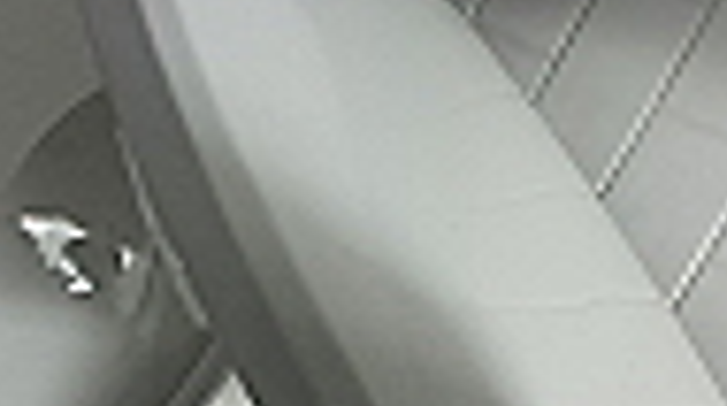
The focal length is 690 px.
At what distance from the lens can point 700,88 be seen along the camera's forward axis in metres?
0.471

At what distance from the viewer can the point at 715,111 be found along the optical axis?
1.520 feet

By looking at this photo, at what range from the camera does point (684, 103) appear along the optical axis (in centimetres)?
47.5

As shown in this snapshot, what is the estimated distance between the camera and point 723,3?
18.41 inches

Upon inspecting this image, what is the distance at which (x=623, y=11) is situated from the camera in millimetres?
499

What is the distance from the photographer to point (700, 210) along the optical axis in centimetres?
45.9

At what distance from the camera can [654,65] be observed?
19.16 inches

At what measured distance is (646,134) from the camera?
486 millimetres
